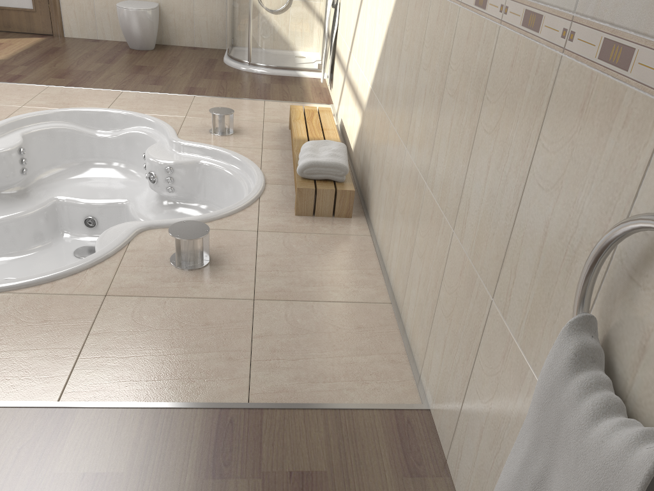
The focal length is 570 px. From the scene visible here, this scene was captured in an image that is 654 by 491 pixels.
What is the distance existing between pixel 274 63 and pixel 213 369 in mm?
3687

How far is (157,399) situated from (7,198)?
2278 mm

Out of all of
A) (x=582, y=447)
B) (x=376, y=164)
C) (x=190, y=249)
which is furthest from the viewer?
(x=376, y=164)

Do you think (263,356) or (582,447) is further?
(263,356)

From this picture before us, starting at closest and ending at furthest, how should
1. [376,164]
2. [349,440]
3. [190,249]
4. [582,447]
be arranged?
[582,447] < [349,440] < [190,249] < [376,164]

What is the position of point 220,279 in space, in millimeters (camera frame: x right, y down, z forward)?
(-390, 125, 2065)

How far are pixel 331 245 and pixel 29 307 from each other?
3.72 feet

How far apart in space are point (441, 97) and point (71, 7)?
489 centimetres

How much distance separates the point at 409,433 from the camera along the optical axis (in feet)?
4.96

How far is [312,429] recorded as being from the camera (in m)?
1.50

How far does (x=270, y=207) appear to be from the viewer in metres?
2.62

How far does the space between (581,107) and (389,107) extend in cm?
144

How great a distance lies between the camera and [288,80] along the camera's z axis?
471 centimetres

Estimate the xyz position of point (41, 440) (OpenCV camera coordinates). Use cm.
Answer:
(-70, 48, 139)

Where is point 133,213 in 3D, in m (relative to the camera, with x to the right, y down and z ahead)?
(-1.13, -0.18, 3.31)

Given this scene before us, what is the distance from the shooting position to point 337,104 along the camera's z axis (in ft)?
13.0

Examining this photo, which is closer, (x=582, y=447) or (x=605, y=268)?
(x=582, y=447)

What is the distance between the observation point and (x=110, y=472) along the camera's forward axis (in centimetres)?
133

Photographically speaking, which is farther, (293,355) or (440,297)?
(293,355)

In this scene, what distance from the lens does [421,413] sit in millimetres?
1581

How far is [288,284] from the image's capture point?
6.82 feet

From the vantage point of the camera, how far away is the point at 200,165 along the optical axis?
317 centimetres

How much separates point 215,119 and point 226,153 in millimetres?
375
